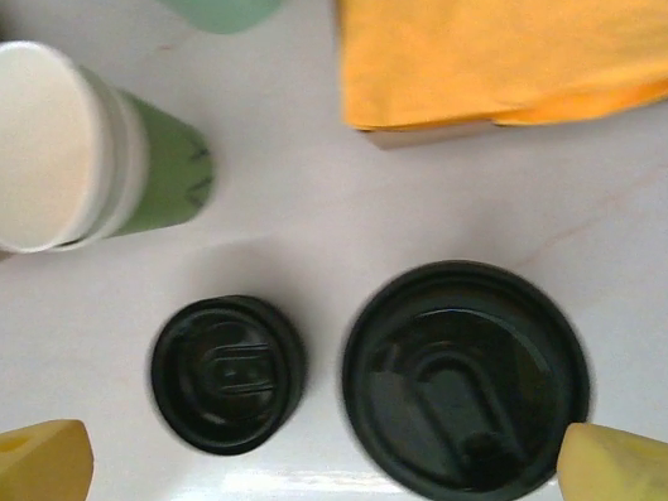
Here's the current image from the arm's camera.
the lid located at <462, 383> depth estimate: 164 millimeters
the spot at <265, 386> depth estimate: 285 millimeters
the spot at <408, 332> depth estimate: 170 millimeters
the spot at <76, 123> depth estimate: 199 millimeters
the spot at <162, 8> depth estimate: 326 millimeters
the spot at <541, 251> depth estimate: 271 millimeters
